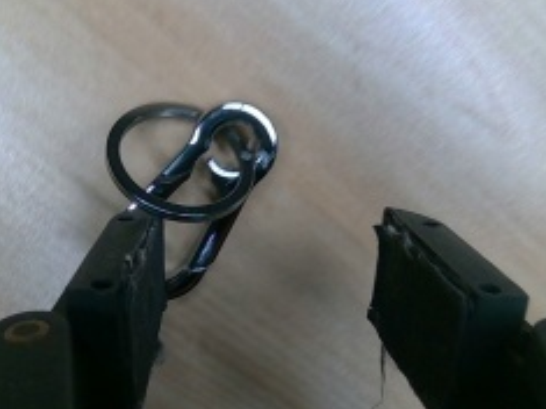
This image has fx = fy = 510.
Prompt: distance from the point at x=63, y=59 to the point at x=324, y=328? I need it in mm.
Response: ~86 millimeters

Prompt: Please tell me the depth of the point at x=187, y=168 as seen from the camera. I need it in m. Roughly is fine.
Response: ~0.11 meters

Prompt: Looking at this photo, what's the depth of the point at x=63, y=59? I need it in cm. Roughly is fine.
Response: ~11 centimeters

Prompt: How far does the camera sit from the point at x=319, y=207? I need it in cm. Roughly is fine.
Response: ~12 centimeters

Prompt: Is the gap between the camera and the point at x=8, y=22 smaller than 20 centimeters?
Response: Yes

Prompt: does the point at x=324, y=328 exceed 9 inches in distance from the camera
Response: No

